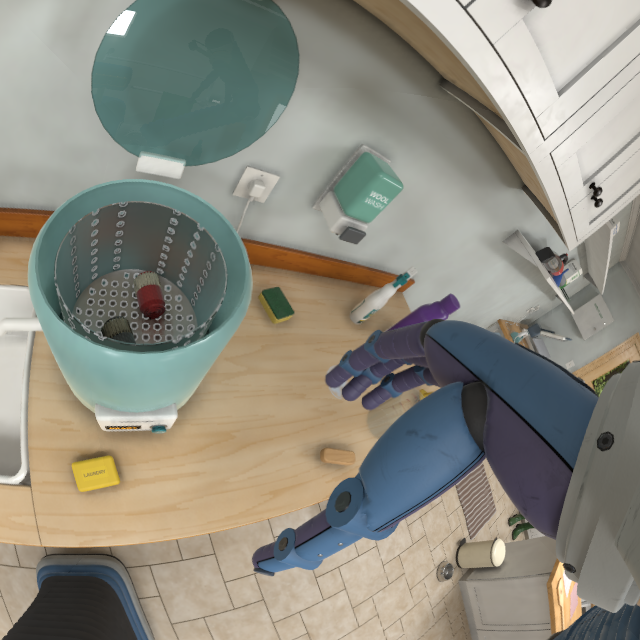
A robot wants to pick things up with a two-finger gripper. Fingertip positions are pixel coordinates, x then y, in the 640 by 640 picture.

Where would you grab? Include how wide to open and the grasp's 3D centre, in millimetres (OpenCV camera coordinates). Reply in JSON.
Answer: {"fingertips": [[333, 445], [335, 471]], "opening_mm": 66, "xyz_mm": [36, 340, 670]}

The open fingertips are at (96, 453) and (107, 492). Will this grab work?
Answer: Yes

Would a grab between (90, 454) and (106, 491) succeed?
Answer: Yes

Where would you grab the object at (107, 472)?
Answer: [[91, 453], [103, 494]]

